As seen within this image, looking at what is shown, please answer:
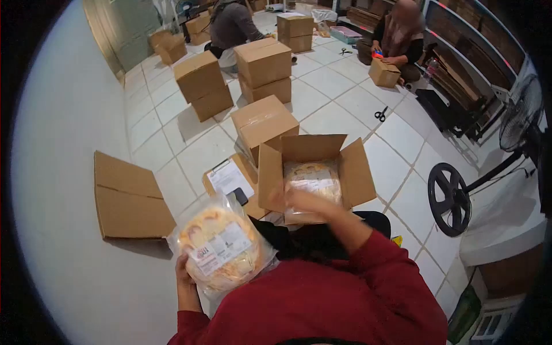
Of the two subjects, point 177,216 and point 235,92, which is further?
point 235,92

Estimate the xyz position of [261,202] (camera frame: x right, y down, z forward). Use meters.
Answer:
(-0.059, 0.083, 0.487)

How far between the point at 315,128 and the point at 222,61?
798 millimetres

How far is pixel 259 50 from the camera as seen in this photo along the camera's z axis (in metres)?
0.665

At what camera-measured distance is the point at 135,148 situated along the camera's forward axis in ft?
2.756

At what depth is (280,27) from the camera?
1.011 meters

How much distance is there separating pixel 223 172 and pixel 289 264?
1.712ft

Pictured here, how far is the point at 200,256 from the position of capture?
35.6 cm

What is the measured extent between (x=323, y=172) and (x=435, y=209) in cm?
68.3

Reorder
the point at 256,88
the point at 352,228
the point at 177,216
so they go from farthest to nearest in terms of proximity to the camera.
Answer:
the point at 256,88 → the point at 177,216 → the point at 352,228

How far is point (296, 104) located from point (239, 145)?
1.267ft

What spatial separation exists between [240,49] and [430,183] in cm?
120.8

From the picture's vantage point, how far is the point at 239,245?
37.6 centimetres

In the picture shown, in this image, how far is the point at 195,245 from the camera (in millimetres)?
363

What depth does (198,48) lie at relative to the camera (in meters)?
1.463

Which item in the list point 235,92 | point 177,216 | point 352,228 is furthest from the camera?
point 235,92

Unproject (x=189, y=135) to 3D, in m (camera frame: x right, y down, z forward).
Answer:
(-0.522, -0.213, 0.880)

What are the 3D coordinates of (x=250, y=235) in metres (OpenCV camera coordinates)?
(-0.075, 0.145, 0.390)

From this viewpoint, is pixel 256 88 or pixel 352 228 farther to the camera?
pixel 256 88

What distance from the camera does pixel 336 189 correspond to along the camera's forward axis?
633mm

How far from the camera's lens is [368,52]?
42.42 inches

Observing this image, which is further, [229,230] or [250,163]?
[250,163]

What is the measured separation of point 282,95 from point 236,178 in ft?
1.609
